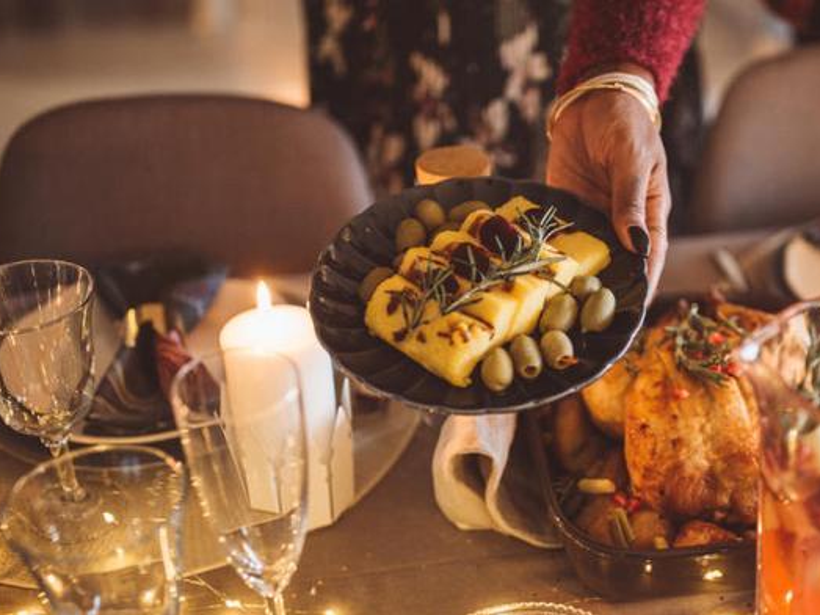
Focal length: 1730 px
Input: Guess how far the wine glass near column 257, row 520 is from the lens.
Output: 909 mm
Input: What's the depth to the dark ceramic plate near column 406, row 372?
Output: 990 mm
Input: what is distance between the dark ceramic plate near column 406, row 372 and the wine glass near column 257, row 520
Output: 132 mm
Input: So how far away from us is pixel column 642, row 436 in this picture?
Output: 1055 mm
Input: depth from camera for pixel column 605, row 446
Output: 1113 mm
